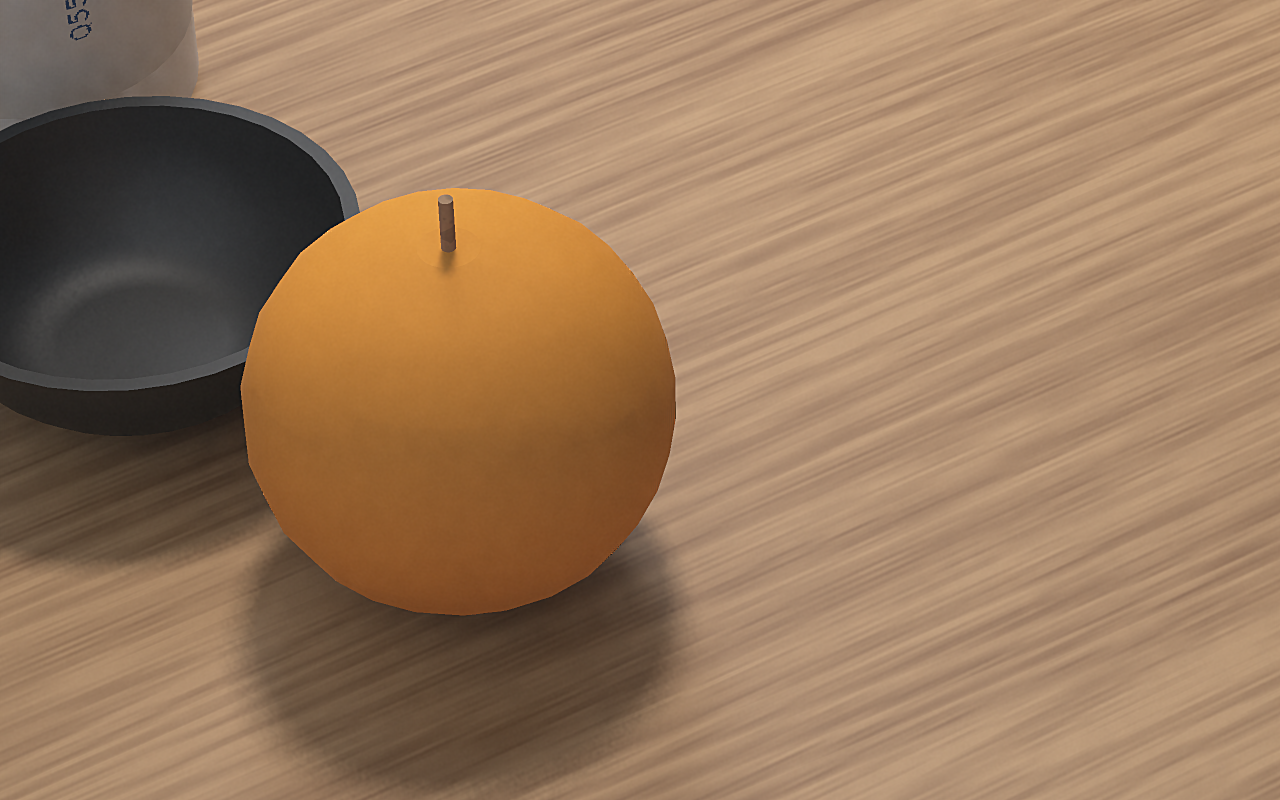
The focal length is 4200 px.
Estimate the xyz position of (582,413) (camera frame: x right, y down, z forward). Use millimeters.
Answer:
(-9, 2, 684)

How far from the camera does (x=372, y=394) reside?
0.680m

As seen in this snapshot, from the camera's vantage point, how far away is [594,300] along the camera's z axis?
0.692m

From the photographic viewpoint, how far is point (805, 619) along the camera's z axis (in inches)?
28.39

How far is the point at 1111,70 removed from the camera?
0.836m

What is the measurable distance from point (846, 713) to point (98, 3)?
0.686ft

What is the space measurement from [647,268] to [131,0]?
0.366ft

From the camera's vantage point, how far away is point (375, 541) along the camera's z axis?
2.259 feet

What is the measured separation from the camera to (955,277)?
789mm

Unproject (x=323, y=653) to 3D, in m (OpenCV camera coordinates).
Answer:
(-0.054, 0.043, 0.718)

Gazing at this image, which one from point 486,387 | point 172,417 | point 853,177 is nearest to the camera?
point 486,387

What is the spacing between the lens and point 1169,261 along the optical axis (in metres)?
0.791

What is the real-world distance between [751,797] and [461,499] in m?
0.069

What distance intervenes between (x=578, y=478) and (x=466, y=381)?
2.5cm

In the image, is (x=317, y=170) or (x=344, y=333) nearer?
(x=344, y=333)

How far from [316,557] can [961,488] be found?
0.119 m

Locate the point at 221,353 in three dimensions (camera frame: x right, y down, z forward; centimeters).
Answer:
(-7.7, -0.9, 77.1)

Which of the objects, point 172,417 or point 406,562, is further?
point 172,417

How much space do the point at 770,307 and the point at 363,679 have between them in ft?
0.392

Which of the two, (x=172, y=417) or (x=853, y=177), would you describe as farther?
(x=853, y=177)

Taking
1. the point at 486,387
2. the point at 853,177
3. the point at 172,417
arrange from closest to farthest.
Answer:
the point at 486,387
the point at 172,417
the point at 853,177

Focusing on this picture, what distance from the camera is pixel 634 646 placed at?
71.7 centimetres

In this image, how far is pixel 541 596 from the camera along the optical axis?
0.706 meters
